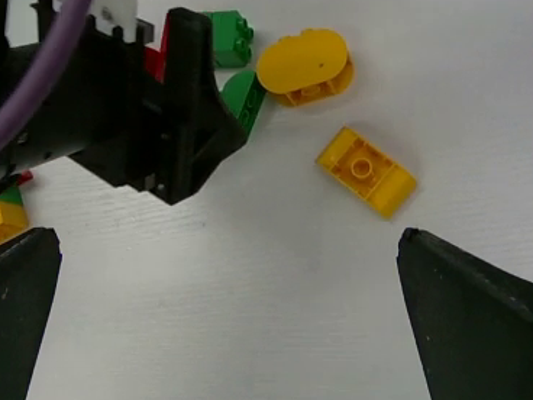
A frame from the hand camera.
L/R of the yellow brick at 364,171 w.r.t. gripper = right
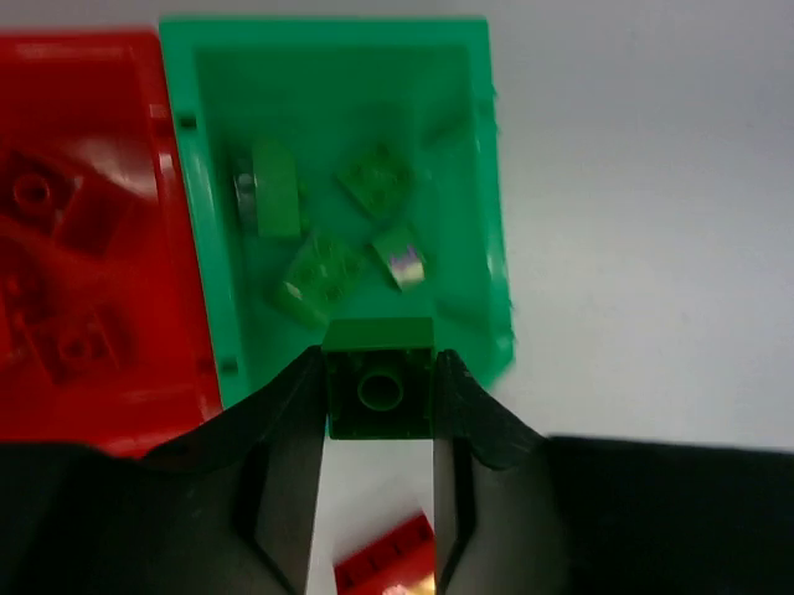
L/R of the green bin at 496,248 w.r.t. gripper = right
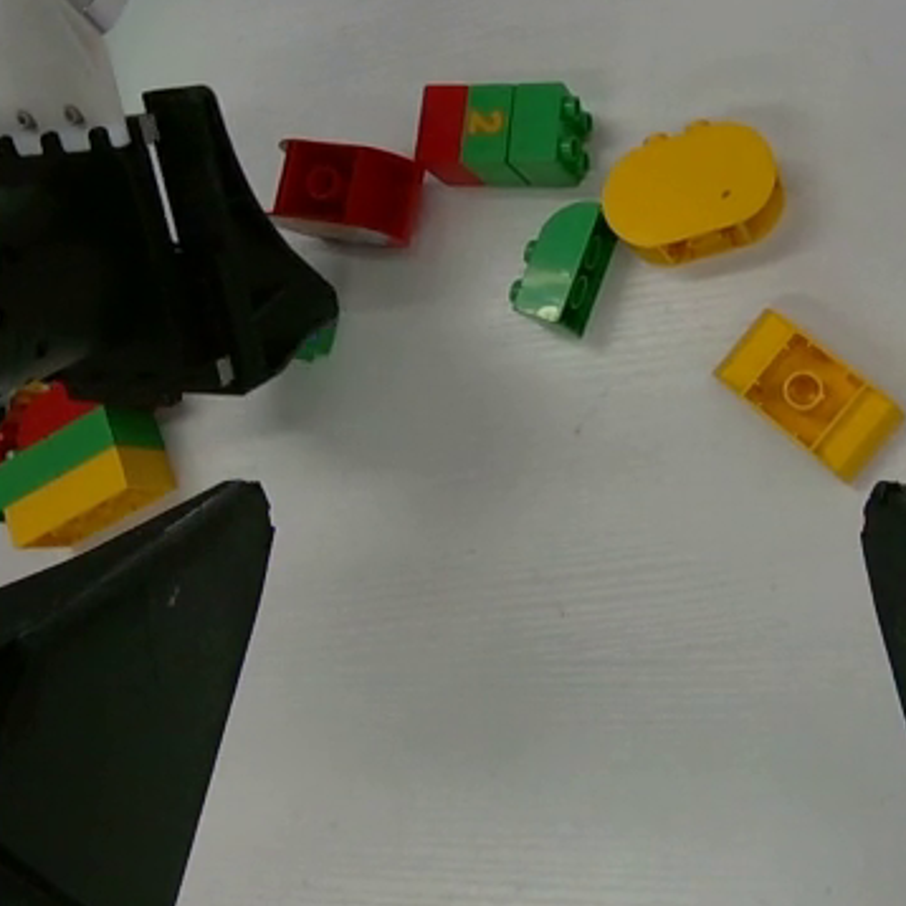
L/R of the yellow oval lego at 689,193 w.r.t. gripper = right
